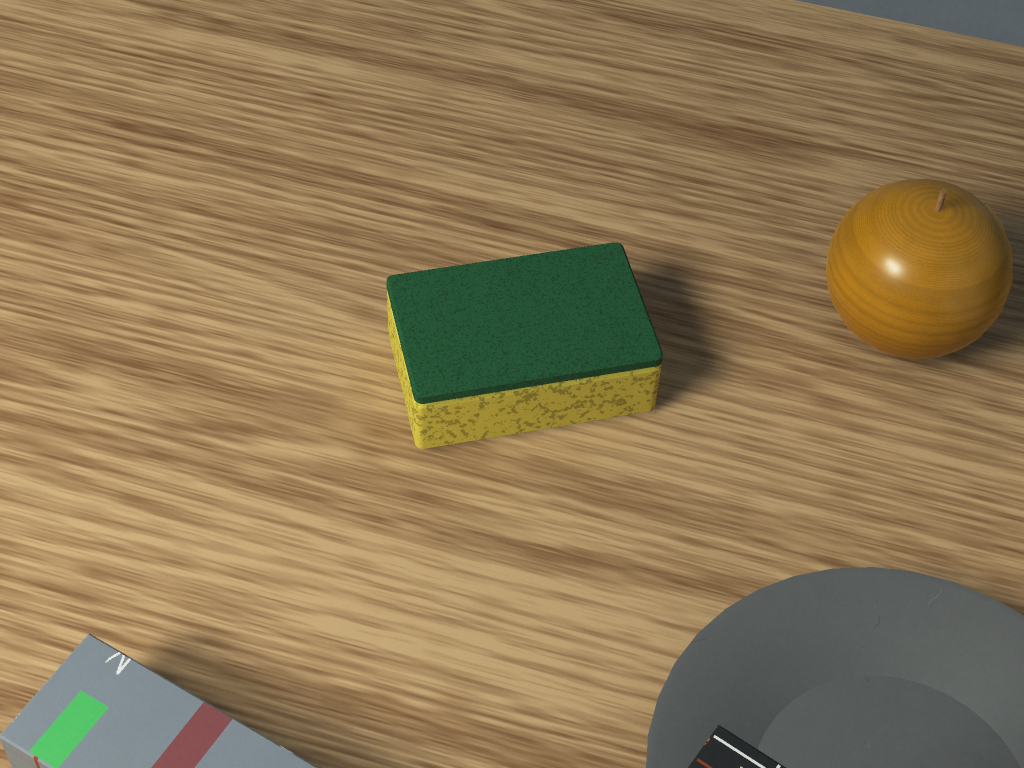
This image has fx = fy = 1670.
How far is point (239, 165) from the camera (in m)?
0.762
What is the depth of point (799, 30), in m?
0.836
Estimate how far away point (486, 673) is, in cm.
60.3
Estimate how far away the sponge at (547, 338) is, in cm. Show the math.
Actual size ≈ 10.2 cm
Opposite edges: (396, 363), (650, 322)
Size in pixels = √((650 − 396)² + (363 − 322)²) = 257 px
Depth = focal length × actual size ÷ size in pixels = 1670 × 10.2 ÷ 257 = 66.3 cm
